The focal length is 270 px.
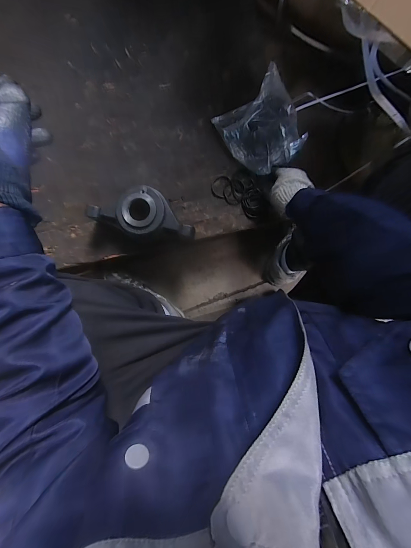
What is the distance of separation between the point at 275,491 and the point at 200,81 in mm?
777

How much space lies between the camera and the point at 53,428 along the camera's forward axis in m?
0.222

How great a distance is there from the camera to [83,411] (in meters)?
0.244

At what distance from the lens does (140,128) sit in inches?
25.66

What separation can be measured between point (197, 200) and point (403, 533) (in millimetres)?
621

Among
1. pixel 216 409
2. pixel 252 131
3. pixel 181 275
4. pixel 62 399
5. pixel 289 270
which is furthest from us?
pixel 181 275

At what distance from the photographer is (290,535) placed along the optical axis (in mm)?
129

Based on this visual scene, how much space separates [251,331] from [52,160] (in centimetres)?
67.0

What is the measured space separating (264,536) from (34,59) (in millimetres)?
936

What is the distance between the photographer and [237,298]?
2.574ft

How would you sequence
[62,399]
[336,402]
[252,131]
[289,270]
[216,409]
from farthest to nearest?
[289,270] → [252,131] → [62,399] → [216,409] → [336,402]

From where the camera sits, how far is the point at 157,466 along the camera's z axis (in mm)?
174

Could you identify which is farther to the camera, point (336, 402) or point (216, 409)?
point (216, 409)

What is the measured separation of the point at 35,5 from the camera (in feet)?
2.072

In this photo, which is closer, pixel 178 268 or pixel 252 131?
pixel 252 131

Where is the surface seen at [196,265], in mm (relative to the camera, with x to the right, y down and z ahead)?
(-26, -24, 769)

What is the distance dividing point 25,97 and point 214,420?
1.180 ft

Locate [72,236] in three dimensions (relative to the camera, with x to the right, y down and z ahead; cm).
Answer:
(-32.8, -9.2, 65.6)

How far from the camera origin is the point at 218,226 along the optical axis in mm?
653

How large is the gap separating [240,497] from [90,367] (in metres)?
0.203

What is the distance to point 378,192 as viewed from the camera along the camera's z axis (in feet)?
1.264

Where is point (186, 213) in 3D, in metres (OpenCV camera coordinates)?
(-0.046, -0.147, 0.652)

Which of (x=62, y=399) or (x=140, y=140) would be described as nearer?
(x=62, y=399)
